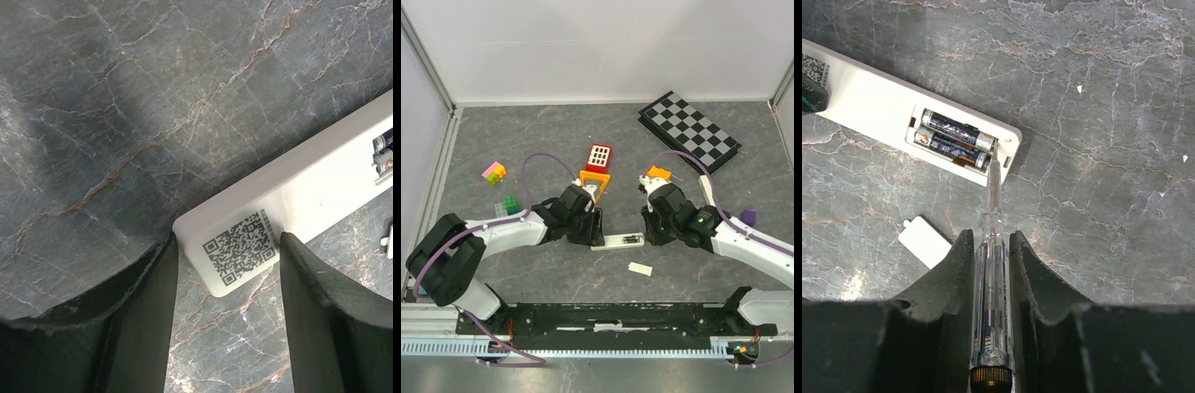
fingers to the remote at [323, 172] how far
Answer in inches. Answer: 2 inches
